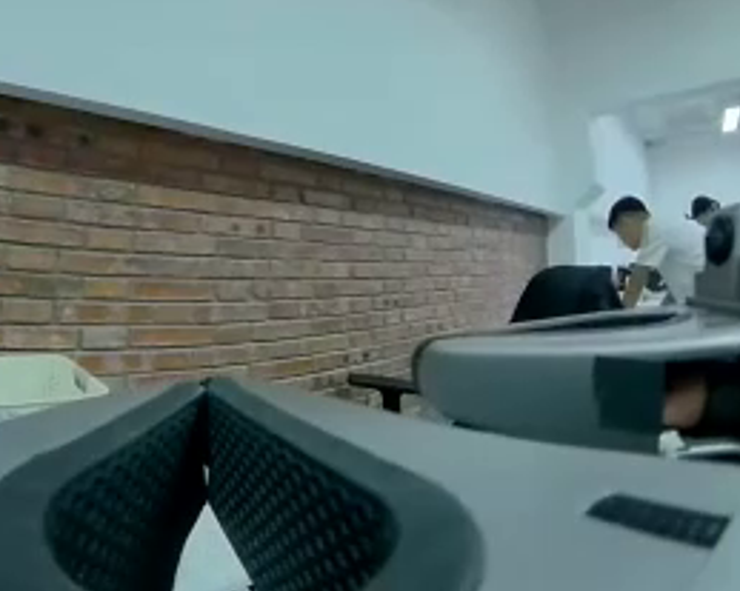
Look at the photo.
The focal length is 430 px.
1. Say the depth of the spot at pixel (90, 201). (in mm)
Roughly 789 mm from the viewpoint.
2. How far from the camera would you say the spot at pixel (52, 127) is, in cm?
Close to 69.3 cm.
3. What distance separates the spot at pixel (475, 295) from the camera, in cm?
The depth is 221.2 cm.
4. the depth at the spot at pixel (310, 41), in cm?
Its depth is about 110.6 cm.
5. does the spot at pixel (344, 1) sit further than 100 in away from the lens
No
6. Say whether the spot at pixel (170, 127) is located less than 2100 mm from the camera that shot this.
Yes
